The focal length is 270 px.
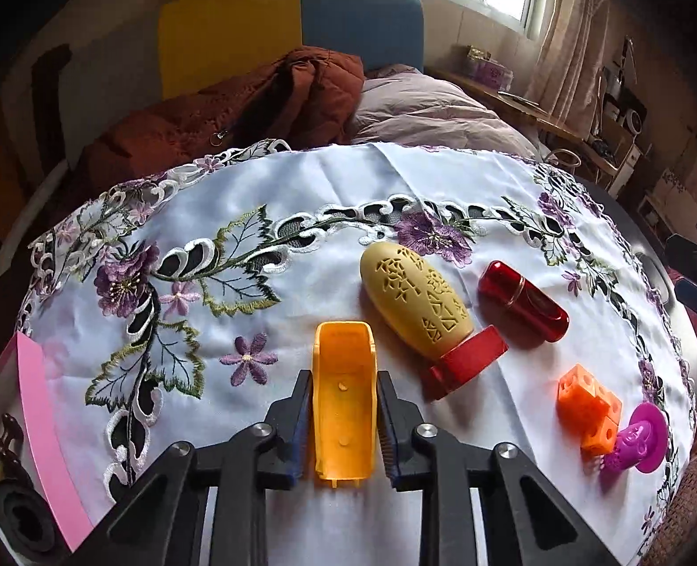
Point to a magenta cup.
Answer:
(640, 439)

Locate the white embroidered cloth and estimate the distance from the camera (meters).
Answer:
[305,209], 0.194 meters

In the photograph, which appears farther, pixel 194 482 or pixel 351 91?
pixel 351 91

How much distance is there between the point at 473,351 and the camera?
0.11 meters

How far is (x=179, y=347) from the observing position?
0.396ft

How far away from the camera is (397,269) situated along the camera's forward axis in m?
0.14

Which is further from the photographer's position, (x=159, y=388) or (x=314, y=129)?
(x=314, y=129)

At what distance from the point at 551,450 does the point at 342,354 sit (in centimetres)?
13.9

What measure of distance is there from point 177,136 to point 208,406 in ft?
1.60

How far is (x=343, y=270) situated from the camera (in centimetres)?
16.3

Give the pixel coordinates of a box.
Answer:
(43, 422)

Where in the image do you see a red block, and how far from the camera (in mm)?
(467, 361), 104 mm

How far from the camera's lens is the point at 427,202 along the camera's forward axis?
0.698ft

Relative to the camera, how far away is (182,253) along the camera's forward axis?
160 millimetres

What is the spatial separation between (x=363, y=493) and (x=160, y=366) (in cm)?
11.8

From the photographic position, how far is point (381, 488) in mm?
94

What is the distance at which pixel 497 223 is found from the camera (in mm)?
215

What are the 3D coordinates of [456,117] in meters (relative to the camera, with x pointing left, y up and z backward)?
(-0.194, 0.303, -0.397)

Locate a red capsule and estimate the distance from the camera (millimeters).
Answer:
[521,307], 146 millimeters

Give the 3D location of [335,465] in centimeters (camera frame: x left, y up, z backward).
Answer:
(0.5, -7.1, -8.9)

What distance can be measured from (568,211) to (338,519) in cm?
40.2

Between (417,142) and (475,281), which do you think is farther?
(417,142)
